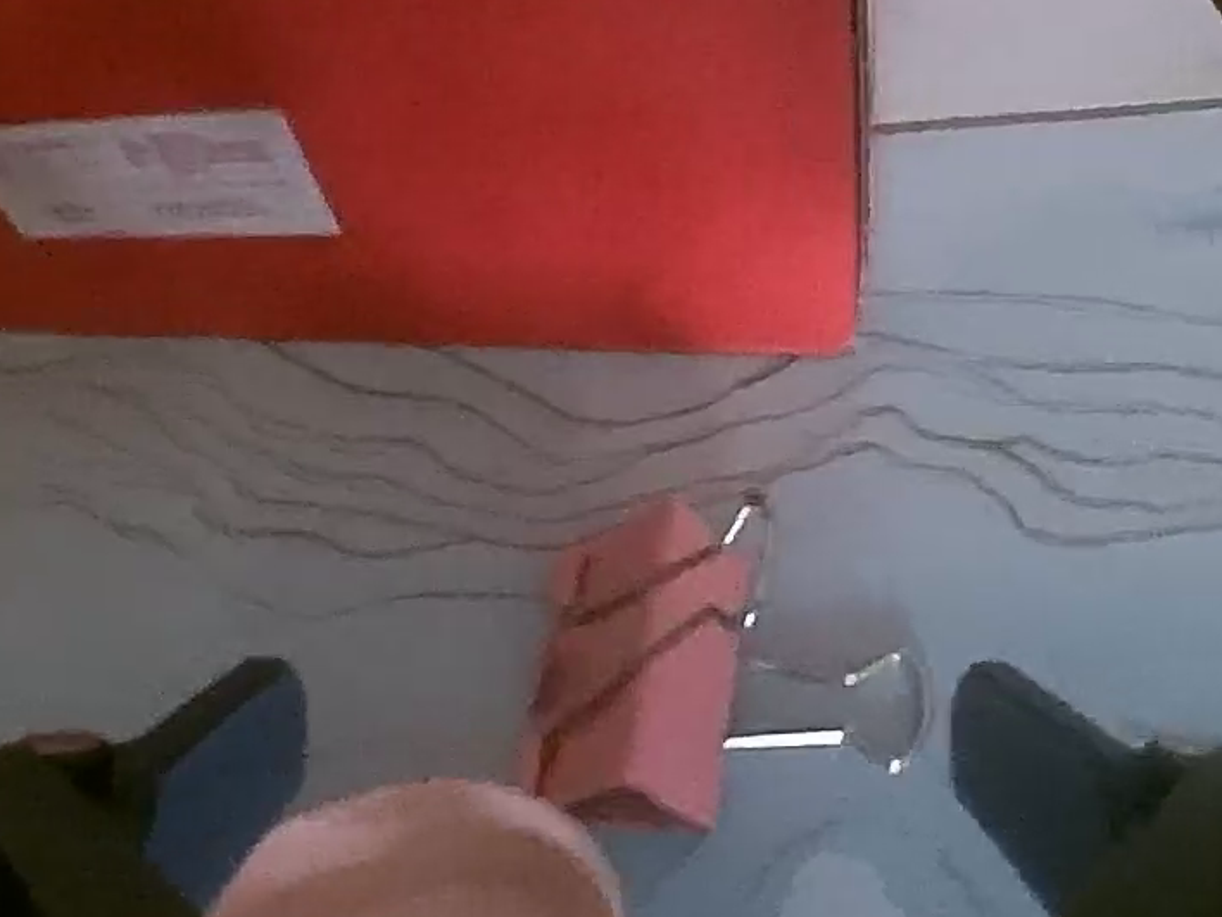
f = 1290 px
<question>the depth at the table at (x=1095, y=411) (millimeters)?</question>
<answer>roughly 231 millimeters</answer>
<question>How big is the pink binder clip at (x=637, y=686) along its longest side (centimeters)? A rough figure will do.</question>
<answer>roughly 5 centimeters</answer>
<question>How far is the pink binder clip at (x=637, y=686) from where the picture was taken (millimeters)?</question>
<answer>roughly 188 millimeters</answer>
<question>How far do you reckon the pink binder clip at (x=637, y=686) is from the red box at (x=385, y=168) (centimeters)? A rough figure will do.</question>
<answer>roughly 10 centimeters</answer>
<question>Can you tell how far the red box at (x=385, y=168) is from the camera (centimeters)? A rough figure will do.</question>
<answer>roughly 22 centimeters</answer>
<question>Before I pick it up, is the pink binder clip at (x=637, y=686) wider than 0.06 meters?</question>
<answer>no</answer>
